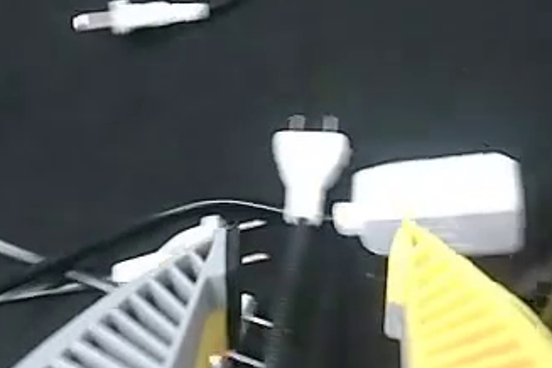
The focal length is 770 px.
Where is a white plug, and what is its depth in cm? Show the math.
Position in the image: (311, 157)
Opposite edges: (311, 130), (311, 225)
Size in the image = 225 - 130 = 95 px
True size: about 3.5 cm
Depth = focal length * true size / size in the image = 770 * 3.5 / 95 = 28.4 cm
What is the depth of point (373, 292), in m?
0.250
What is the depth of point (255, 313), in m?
0.251
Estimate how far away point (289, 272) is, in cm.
25.8
